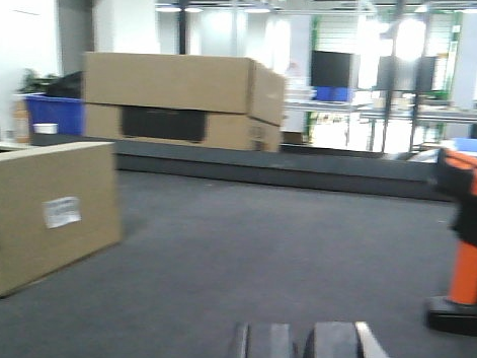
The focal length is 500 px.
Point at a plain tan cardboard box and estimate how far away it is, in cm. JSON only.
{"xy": [48, 205], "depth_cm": 61.4}
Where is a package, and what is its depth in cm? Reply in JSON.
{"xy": [175, 98], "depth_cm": 125.3}
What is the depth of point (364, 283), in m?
0.638
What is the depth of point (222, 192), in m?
1.101
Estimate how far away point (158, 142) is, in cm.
125.2
